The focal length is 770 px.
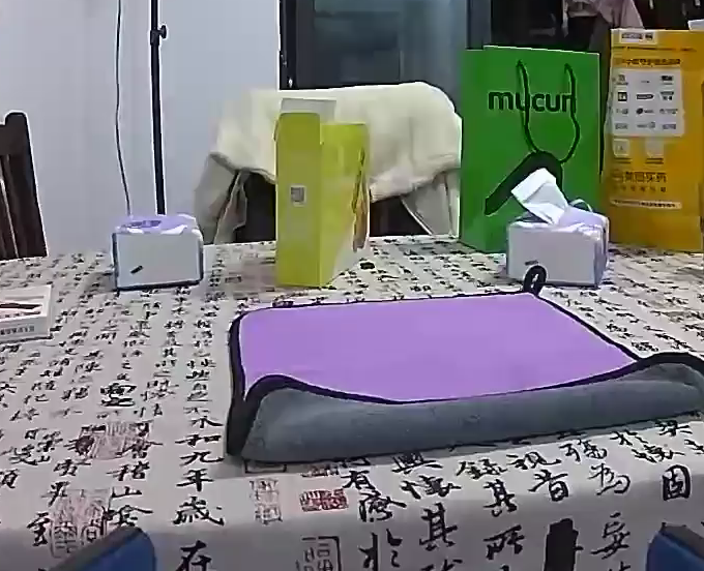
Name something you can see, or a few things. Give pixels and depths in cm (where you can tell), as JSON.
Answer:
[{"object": "green bag", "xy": [527, 150]}, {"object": "yellow-green box", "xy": [320, 201], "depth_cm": 79.0}, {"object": "table", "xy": [510, 565], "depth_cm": 36.0}, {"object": "towel", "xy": [460, 378]}]

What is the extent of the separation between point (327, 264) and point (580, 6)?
307.3cm

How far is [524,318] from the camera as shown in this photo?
662mm

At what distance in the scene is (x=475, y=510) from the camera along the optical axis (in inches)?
13.98

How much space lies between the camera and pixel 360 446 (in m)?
0.404

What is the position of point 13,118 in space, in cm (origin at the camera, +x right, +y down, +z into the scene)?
(-69.6, -35.0, 146.1)

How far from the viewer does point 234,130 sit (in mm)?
1746

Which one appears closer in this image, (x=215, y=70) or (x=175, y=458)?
(x=175, y=458)

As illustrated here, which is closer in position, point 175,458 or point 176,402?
point 175,458

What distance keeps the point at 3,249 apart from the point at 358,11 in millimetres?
1524

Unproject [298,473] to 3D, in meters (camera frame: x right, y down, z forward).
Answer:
(-0.028, 0.096, 0.390)

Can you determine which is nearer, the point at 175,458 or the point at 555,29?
the point at 175,458

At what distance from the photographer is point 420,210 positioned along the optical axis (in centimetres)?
182.7

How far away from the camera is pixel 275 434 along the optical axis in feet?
1.302

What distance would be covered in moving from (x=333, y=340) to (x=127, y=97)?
1.710 meters

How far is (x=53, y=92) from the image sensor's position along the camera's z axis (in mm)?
1816

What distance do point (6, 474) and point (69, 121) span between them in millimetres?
1728

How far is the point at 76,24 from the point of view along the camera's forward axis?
6.539 ft
